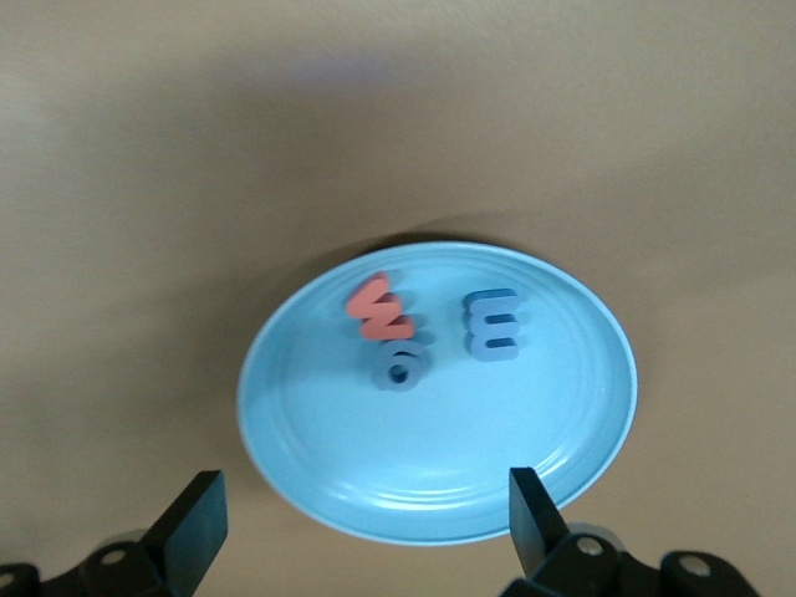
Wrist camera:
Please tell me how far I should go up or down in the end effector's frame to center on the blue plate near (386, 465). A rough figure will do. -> Down 5 cm.
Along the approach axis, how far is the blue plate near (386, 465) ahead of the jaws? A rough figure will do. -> 11 cm.
